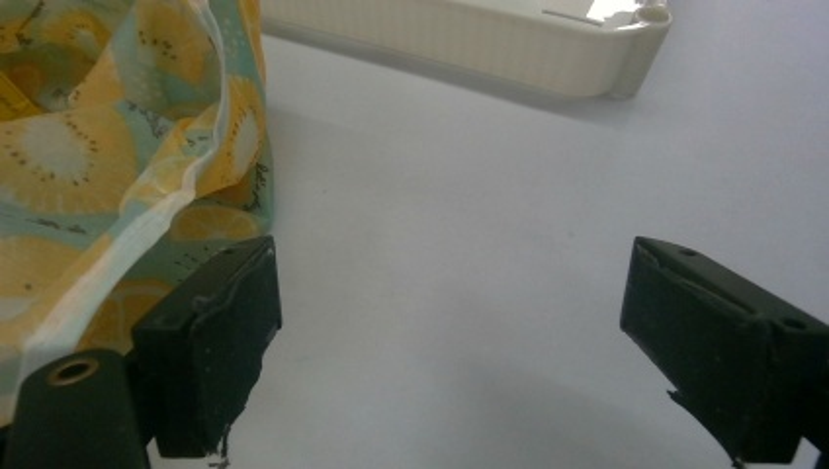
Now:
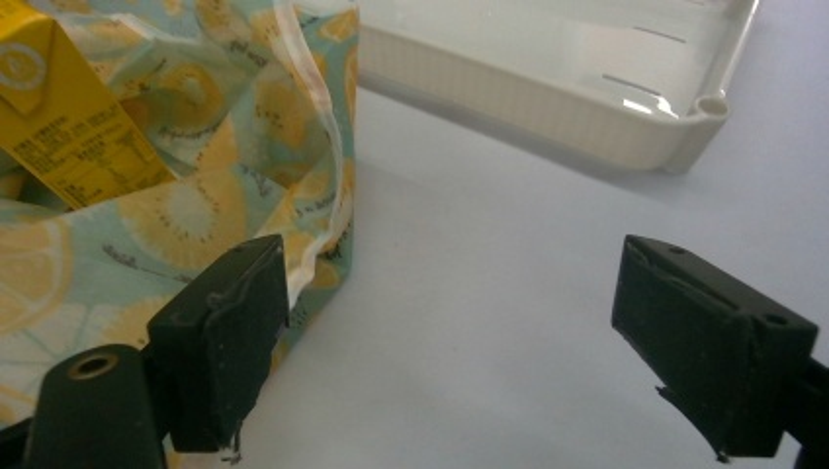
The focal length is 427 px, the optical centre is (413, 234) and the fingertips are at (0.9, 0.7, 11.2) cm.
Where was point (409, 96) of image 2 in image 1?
[336, 44]
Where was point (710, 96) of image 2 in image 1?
[650, 6]
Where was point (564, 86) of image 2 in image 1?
[496, 7]
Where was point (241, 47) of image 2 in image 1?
out of view
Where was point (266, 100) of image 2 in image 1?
[151, 25]
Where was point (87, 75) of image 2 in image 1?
out of view
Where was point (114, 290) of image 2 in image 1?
out of view
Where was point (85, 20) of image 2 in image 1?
out of view
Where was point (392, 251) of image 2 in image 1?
[319, 198]
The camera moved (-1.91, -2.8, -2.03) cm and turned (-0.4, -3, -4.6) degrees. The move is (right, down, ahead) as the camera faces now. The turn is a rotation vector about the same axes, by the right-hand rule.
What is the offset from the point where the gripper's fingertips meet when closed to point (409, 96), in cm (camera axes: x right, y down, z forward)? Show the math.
In image 1: (336, 44)
Lens distortion: small
Without the rotation = (336, 44) rotated by (0.4, 3, 4.6) degrees = (374, 37)
Shift in y = 37 − 96 = -59 px
Pixels from centre = 37 − 234 = -197 px
Depth = (focal length × move down − pixels from centre × move ahead) / shift = (427 × (-2.8) − (-197) × (-2.03)) / (-59) = (-1195.6 − 399.91) / (-59) = -1595.51 / (-59) = 27.0 cm
Right of the camera = (x − centre x) × depth / focal length = (409 − 413) × 27.0 / 427 = -0.3 cm
Down from the camera = (y − centre y) × depth / focal length = (96 − 234) × 27.0 / 427 = -8.7 cm
From the fingertips = (right, down, depth) − fingertips = (-0.3, -8.7, 27.0) − (0.9, 0.7, 11.2) = (-1.2, -9.4, 15.8) cm
Between the fingers? no
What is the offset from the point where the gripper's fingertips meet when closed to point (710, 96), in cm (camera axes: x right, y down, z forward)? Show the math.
In image 1: (650, 6)
Lens distortion: small
Without the rotation = (650, 6) rotated by (0.4, 3, 4.6) degrees = (700, 16)
Shift in y = 16 − 96 = -80 px
Pixels from centre = 16 − 234 = -218 px
Depth = (focal length × move down − pixels from centre × move ahead) / shift = (427 × (-2.8) − (-218) × (-2.03)) / (-80) = (-1195.6 − 442.54) / (-80) = -1638.14 / (-80) = 20.5 cm
Right of the camera ≈ 14.4 cm
Down from the camera ≈ -6.7 cm
From the fingertips = (right, down, depth) − fingertips = (14.4, -6.7, 20.5) − (0.9, 0.7, 11.2) = (13.5, -7.4, 9.3) cm
Between the fingers? no
